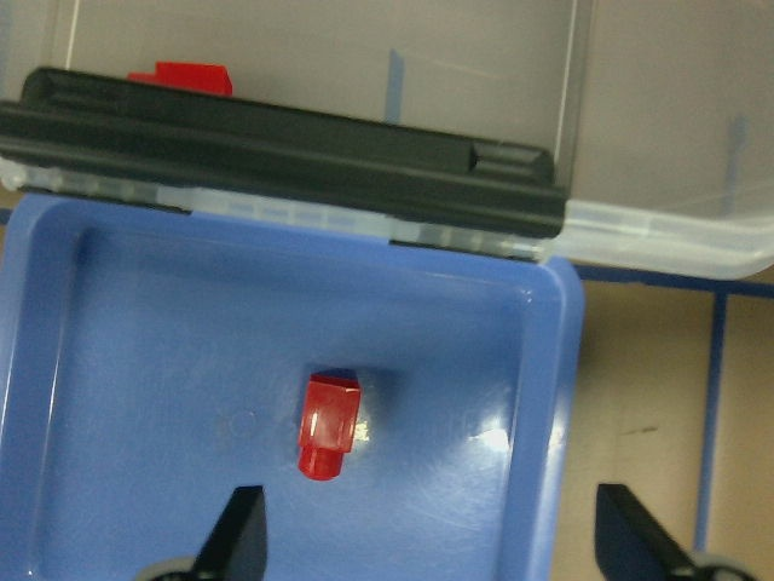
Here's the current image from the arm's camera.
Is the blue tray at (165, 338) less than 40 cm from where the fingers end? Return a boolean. true
